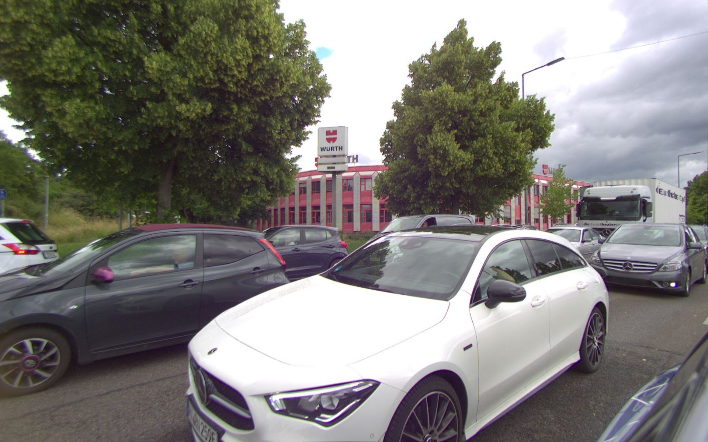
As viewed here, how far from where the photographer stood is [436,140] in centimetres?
1634

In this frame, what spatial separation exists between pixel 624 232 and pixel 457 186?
9.49 meters

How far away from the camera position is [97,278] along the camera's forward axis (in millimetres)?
3503

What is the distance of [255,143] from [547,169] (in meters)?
47.0

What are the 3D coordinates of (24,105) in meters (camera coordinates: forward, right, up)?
(11.02, -9.79, 3.23)

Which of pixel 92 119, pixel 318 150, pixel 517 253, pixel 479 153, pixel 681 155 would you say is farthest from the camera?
pixel 681 155

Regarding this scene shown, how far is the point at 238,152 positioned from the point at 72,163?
16.0 ft

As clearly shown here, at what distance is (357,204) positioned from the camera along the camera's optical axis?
40.3 meters

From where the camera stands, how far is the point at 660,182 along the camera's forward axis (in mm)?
17077

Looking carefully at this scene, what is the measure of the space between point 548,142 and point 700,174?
5869 centimetres

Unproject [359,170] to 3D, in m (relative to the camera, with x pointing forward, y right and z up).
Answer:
(40.69, 1.12, 4.95)

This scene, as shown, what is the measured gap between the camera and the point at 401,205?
66.9ft

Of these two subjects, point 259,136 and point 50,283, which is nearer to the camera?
point 50,283

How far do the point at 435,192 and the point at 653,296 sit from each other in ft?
40.7

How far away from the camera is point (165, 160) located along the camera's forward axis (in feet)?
39.3

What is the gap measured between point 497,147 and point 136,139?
47.8 ft

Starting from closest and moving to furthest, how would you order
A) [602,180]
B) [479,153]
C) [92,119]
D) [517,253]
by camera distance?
[517,253]
[92,119]
[479,153]
[602,180]

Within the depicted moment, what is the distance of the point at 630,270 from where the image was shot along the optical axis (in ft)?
25.5

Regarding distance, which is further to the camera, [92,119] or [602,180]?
[602,180]

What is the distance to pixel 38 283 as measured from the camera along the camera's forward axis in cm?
329

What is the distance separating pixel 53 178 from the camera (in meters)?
10.8

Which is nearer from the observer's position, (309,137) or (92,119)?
(92,119)

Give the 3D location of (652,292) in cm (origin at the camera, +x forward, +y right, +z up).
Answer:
(784, 650, -156)
